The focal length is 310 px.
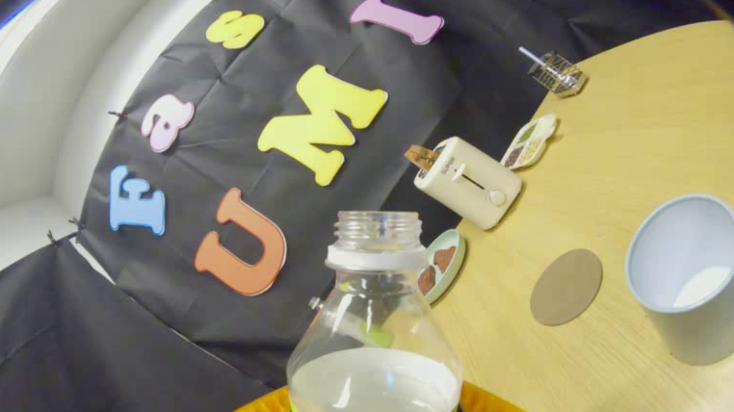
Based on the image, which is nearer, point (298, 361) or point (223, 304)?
point (298, 361)

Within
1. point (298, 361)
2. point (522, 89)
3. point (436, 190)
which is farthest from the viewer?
point (522, 89)

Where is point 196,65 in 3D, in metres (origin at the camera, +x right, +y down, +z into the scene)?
(-0.631, -0.641, 0.922)

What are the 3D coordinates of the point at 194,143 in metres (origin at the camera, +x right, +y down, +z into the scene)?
(-0.587, -0.269, 0.930)

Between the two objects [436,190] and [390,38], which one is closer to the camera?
[436,190]

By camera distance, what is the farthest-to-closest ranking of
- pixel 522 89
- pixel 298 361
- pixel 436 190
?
1. pixel 522 89
2. pixel 436 190
3. pixel 298 361

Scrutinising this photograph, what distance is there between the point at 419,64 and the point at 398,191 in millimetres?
441

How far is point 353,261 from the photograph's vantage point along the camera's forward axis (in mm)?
95

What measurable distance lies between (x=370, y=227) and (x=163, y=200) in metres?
1.09

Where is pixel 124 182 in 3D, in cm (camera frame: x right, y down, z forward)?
(-95.5, -16.1, 94.8)

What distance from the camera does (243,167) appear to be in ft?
2.97

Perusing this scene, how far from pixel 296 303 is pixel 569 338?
792 mm

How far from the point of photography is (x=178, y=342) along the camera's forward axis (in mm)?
789

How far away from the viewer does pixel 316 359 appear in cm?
8.7

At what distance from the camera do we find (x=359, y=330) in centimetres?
8.9

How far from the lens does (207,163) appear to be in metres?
0.92

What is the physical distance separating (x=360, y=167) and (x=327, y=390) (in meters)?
0.79

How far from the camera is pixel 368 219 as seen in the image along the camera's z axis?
9.8cm

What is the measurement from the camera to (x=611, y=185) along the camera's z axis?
312 millimetres

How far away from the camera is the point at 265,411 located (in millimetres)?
92

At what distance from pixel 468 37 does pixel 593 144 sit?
606 mm

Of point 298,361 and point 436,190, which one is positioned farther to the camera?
point 436,190

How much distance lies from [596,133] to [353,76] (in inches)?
26.40
